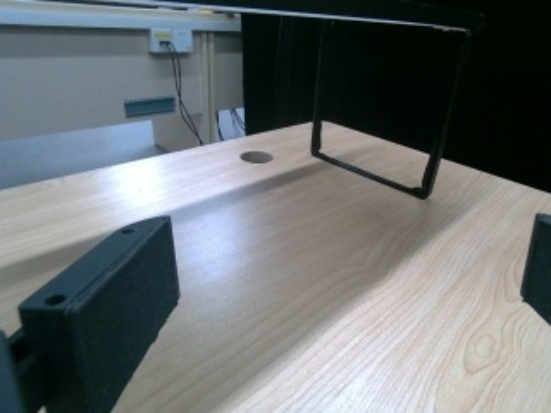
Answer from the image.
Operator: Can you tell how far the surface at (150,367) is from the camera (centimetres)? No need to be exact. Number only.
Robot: 28
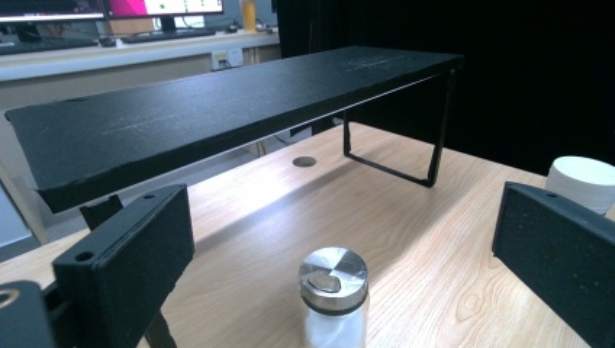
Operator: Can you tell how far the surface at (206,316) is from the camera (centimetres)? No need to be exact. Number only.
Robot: 39
